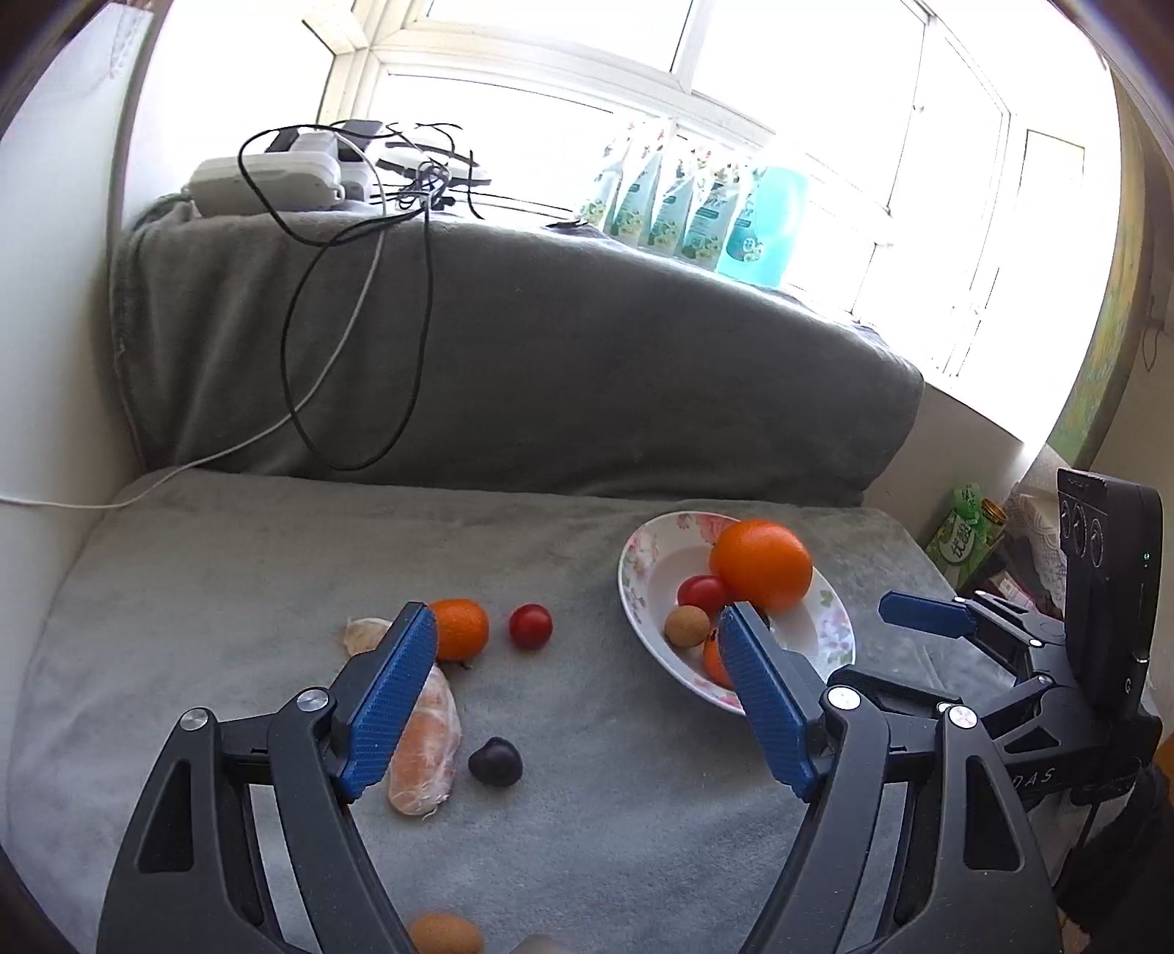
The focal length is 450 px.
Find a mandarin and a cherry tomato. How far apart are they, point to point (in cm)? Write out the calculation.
Mandarin: at (461, 628), depth ≈ 21.8 cm
Cherry tomato: at (530, 626), depth ≈ 24.1 cm
Difference across the image ≈ 3.4 cm
Depth difference = 24.1 - 21.8 = 2.3 cm
Straight-line distance = √(difference across the image² + depth difference²) = √(3.4² + 2.3²) = 4.1 cm
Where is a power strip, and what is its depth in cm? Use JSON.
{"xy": [272, 177], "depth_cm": 20.0}
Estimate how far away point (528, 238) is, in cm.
26.9
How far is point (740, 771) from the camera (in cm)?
20.3
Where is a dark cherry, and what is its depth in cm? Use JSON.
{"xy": [496, 762], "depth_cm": 17.4}
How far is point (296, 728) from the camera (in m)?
0.062
